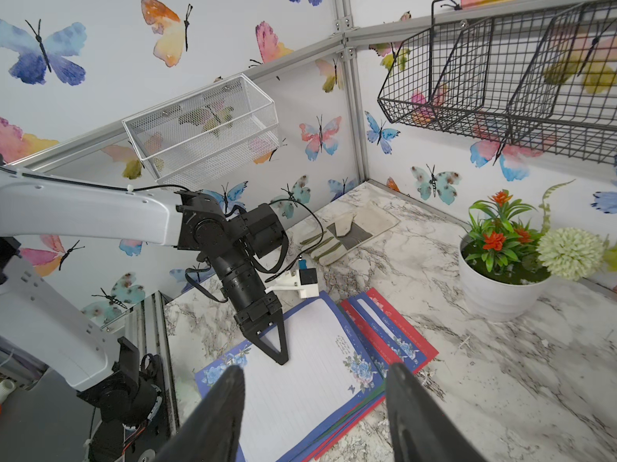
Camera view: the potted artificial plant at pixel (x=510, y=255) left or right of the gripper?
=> right
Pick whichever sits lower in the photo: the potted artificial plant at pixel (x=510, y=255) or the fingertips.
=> the fingertips
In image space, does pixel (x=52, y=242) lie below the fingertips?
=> no
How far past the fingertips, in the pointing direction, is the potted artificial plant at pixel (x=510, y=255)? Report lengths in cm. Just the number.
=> 24.8
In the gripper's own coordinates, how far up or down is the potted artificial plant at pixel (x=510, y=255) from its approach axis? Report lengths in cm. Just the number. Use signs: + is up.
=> -9.9
